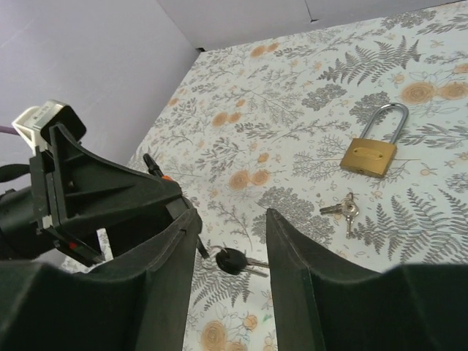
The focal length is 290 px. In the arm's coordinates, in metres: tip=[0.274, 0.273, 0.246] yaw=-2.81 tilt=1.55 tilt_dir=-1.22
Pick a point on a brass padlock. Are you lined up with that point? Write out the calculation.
Brass padlock: pixel (368, 156)
Where the gripper would land, going straight down: (351, 311)
Gap right in the picture ≈ 0.068 m
Gap up in the picture ≈ 0.170 m
Picture right, in the arm's axes = (cos(yaw), sin(yaw)) = (cos(-2.81), sin(-2.81)) = (-0.946, -0.326)
Picture up, in the arm's axes = (-sin(yaw), cos(yaw)) = (0.326, -0.946)
Move = gap right × picture right + gap up × picture up = 0.068 × (-0.946, -0.326) + 0.170 × (0.326, -0.946) = (-0.009, -0.183) m
Target = tip + move = (0.274, 0.273) + (-0.009, -0.183) = (0.265, 0.090) m
Distance to move = √((-0.009)² + (-0.183)²) = 0.183 m
Lined up (within 0.02 m)? 0.183 ≥ 0.02, so no
